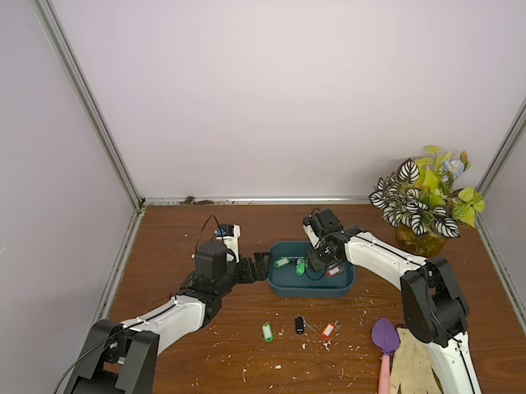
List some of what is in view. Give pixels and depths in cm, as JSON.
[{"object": "purple trowel with pink handle", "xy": [386, 334], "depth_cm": 90.6}, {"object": "potted plant in yellow vase", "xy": [421, 199], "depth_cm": 90.5}]
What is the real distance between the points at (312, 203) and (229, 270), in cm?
51.4
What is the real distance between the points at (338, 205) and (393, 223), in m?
0.353
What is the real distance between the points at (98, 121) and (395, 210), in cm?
85.6
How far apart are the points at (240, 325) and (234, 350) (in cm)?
7.1
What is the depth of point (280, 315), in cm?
96.8
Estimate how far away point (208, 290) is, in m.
0.730
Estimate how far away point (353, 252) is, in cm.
74.6
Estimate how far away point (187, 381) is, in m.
0.858
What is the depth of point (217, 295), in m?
0.723
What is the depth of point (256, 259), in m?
0.837
